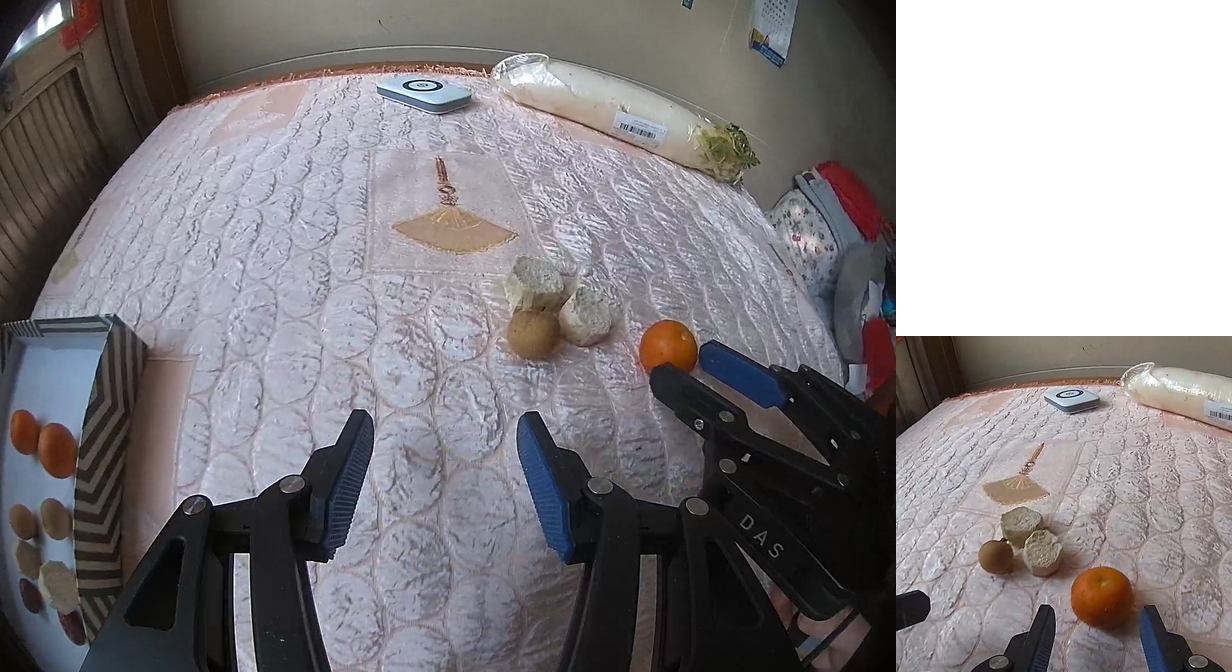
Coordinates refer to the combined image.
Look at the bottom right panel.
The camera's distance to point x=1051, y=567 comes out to 16 cm.
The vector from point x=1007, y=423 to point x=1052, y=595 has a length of 29 cm.
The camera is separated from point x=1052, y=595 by 15 cm.
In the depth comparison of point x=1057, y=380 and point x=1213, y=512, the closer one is point x=1213, y=512.
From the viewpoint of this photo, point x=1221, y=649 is 10 cm away.
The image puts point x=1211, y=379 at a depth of 26 cm.
